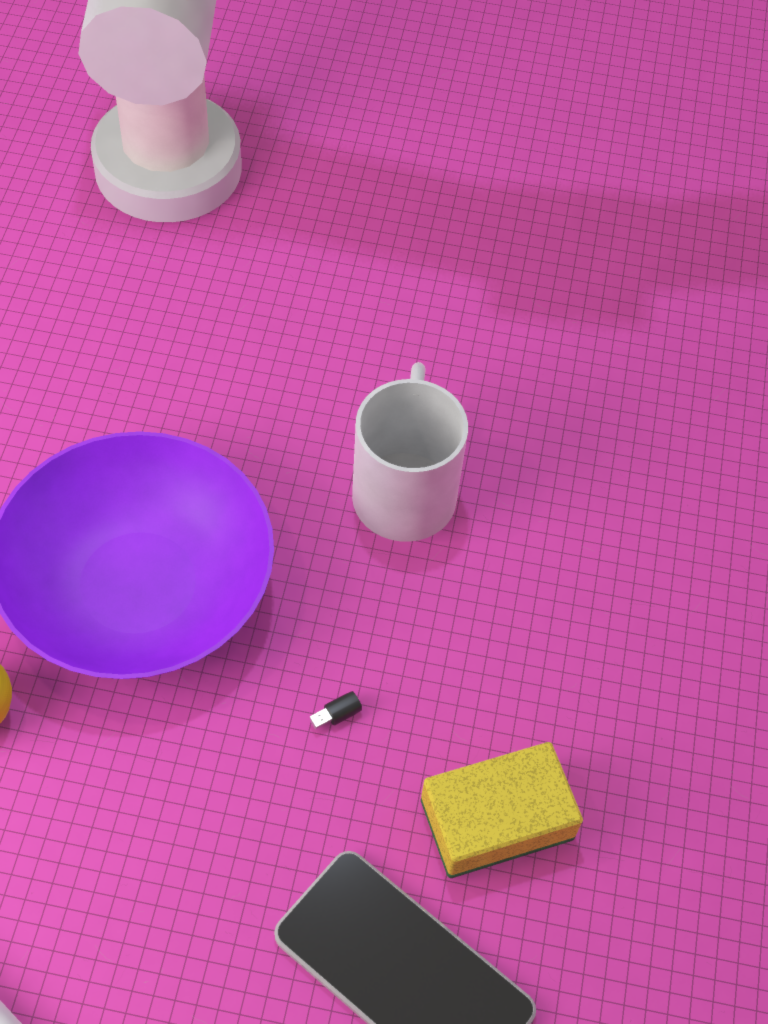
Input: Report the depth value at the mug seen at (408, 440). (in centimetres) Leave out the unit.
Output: 109.4
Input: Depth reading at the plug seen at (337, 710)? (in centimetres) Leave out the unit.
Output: 99.0
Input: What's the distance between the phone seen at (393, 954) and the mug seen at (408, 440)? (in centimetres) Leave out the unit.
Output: 36.6
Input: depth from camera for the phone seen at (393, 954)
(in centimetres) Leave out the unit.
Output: 91.5
